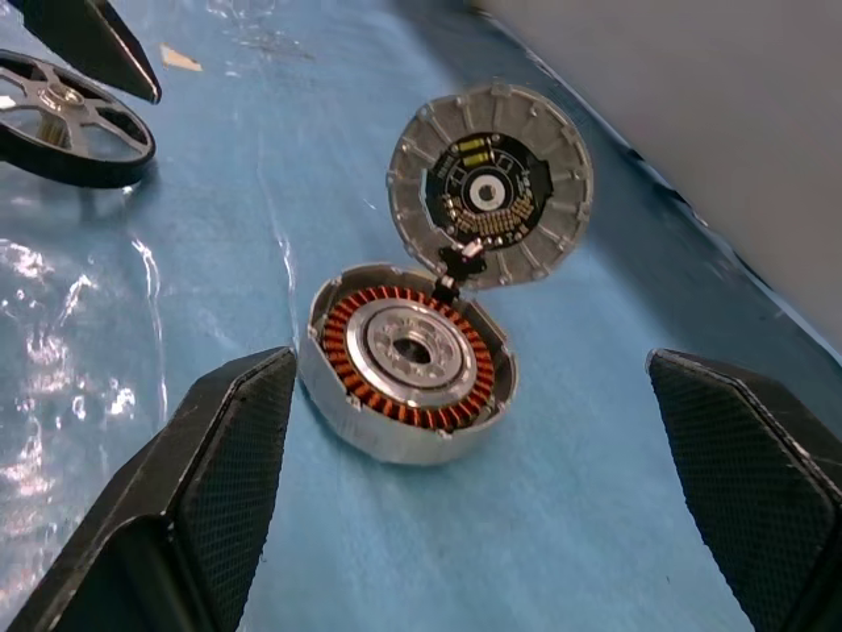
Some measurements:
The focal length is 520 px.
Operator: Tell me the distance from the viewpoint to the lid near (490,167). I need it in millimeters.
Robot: Estimated at 233 mm.
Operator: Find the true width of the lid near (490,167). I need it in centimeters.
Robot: Roughly 9.1 cm.
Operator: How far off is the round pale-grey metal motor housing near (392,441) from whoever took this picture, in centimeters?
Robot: Roughly 19.8 cm from the viewpoint.
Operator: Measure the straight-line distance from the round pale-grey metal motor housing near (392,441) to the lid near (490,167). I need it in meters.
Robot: I'd say 0.127 m.
